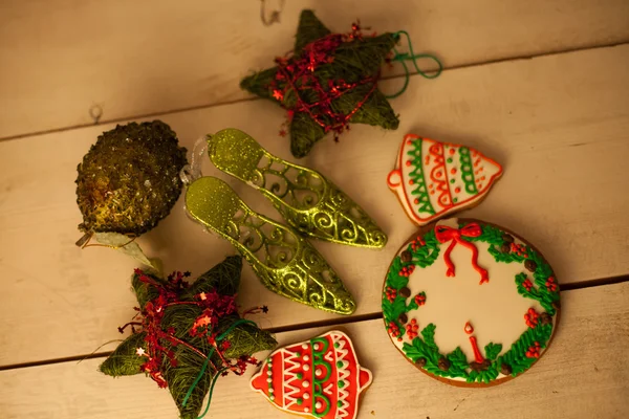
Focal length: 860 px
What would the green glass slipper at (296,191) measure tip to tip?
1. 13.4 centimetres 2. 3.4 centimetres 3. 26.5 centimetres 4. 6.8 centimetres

1

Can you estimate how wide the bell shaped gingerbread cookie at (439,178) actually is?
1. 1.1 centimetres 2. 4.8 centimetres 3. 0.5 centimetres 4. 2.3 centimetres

2

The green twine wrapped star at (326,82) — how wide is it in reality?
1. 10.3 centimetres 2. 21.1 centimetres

1

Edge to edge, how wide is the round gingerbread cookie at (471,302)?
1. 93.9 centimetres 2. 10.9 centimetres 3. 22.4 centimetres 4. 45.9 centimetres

2

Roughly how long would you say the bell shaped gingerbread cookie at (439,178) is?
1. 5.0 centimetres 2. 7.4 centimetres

2

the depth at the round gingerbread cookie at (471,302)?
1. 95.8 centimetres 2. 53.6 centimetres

2

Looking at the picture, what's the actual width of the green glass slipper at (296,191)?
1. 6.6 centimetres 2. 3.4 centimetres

2

